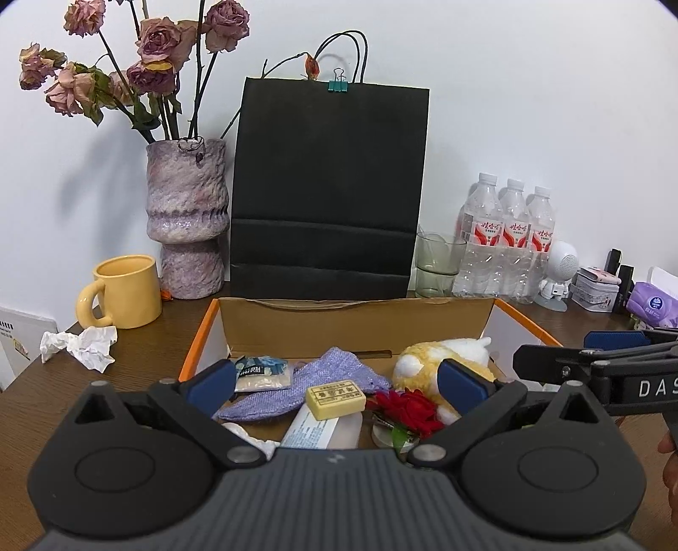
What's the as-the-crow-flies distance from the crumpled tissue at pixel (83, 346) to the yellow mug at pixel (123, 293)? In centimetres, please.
It's about 8.8 cm.
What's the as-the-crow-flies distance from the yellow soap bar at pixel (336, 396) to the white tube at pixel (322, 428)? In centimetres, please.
It's about 2.1 cm.
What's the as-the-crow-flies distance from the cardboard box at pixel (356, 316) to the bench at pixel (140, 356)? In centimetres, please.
It's about 25.1 cm.
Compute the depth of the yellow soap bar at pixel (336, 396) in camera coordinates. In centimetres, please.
Depth: 17.9 cm.
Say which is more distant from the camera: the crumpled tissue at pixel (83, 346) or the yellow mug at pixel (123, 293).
My answer is the yellow mug.
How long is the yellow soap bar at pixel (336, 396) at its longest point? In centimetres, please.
It measures roughly 3.6 cm.
